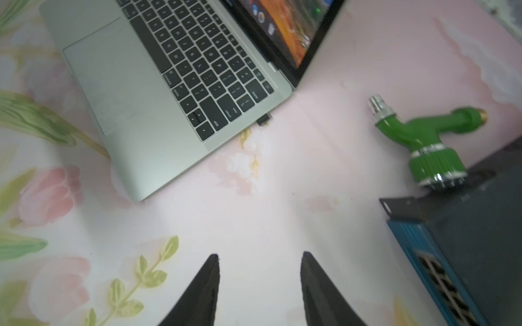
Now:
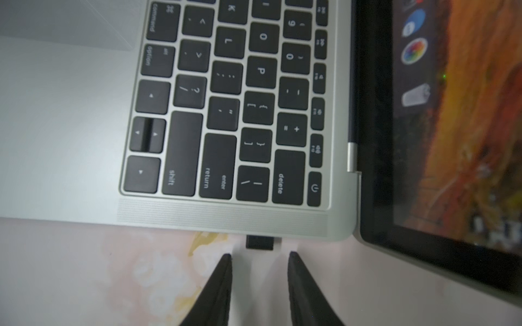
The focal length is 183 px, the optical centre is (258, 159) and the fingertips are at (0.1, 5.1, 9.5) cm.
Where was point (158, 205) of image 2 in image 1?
[218, 136]
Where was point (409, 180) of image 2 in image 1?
[289, 56]
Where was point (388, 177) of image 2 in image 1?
[288, 63]
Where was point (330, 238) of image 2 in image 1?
[285, 97]
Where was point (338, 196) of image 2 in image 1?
[277, 82]
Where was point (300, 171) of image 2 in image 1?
[258, 85]
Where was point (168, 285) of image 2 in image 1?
[243, 164]
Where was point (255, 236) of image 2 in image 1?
[259, 118]
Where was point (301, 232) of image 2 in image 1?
[274, 104]
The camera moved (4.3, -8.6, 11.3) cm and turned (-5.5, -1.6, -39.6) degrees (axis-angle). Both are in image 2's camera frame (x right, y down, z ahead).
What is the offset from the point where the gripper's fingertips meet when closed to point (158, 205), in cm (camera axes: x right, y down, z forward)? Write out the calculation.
In image 1: (218, 136)
Lens distortion: small
Corrected for the turn = (218, 136) rotated by (5.5, 1.6, 39.6) degrees = (252, 100)
Shift in y = 100 − 205 = -105 px
Pixels from centre = 100 − 159 = -59 px
Depth = (focal length × move down − pixels from centre × move ahead) ÷ shift = (183 × (-8.6) − (-59) × 11.3) ÷ (-105) = (-1573.8 − (-666.7)) ÷ (-105) = -907.1 ÷ (-105) = 8.6 cm
Right of the camera ≈ -4.7 cm
Down from the camera ≈ 2.0 cm
Offset = (right, down, depth) − fingertips = (-4.7, 2.0, 8.6) − (0.1, 5.1, 9.5) = (-4.8, -3.1, -0.9) cm
Would the fingertips close on that exact spot? no
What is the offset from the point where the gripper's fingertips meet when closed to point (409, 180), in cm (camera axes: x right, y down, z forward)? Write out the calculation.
In image 1: (289, 56)
Lens distortion: small, but non-square pixels can throw off triangulation
Depth ≈ 7.7 cm
Right of the camera = (x − centre x) × depth ÷ focal length = (409 − 258) × 7.7 ÷ 183 = 6.4 cm
Down from the camera = (y − centre y) × depth ÷ focal length = (180 − 159) × 7.7 ÷ 183 = 0.9 cm
Offset = (right, down, depth) − fingertips = (6.4, 0.9, 7.7) − (0.1, 5.1, 9.5) = (6.3, -4.2, -1.8) cm
Would the fingertips close on that exact spot? no
